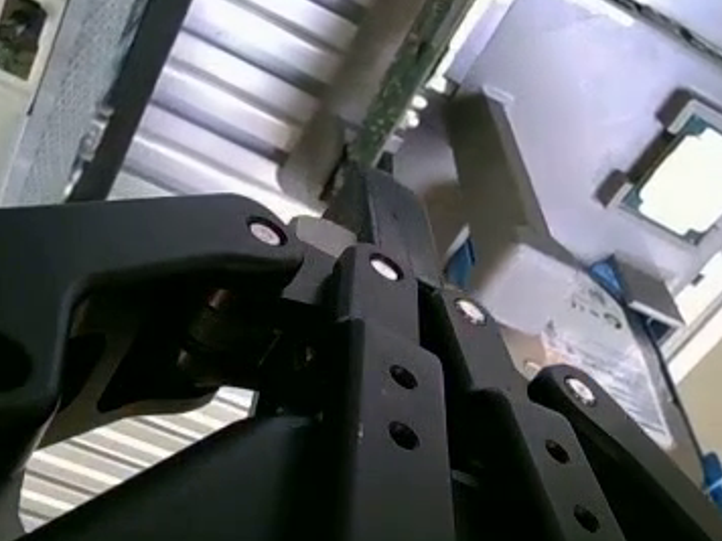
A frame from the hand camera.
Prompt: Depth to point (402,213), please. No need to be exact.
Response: About 15 centimeters.

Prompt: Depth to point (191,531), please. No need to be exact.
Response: About 7 centimeters.

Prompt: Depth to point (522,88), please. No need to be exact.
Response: About 36 centimeters.

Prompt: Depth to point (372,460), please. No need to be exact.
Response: About 8 centimeters.

